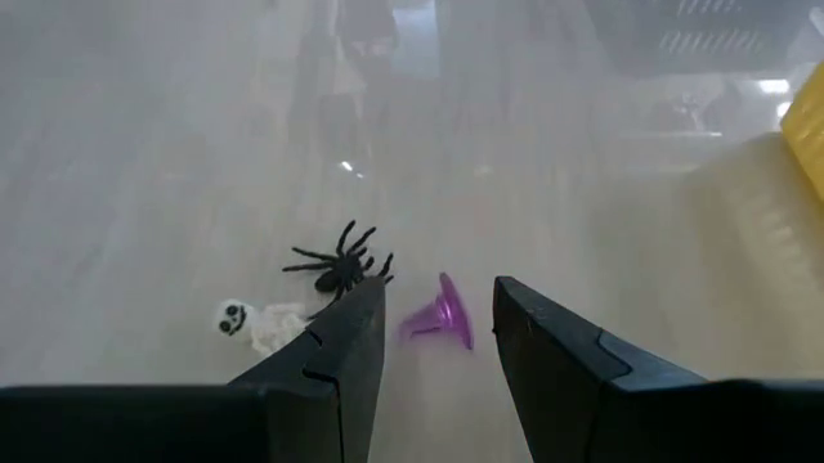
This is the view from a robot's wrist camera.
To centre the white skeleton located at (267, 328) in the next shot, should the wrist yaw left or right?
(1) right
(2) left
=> 2
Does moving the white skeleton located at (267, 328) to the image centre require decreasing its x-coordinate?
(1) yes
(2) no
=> 2
